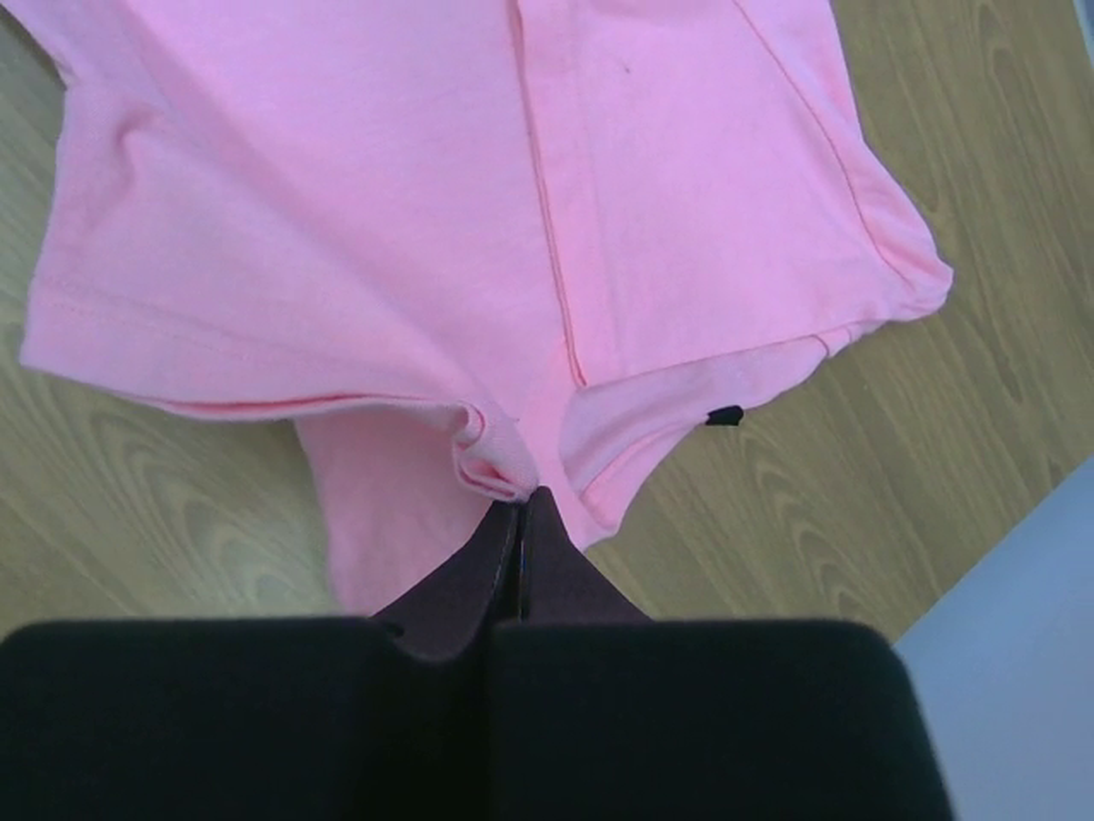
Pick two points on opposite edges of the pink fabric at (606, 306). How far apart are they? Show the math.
Actual span ≈ 38.8 cm
Edge pixels: (31, 306), (939, 306)
Apparent span = 939 - 31 = 908 px
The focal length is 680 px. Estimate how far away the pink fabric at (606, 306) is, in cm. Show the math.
Depth = focal length × actual span / apparent span = 680 × 38.8 / 908 = 29.1 cm
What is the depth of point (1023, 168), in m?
0.379
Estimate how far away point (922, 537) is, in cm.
40.2
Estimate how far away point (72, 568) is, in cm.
25.4
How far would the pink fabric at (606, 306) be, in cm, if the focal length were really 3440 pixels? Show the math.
Depth = focal length × actual span / apparent span = 3440 × 38.8 / 908 = 147.0 cm
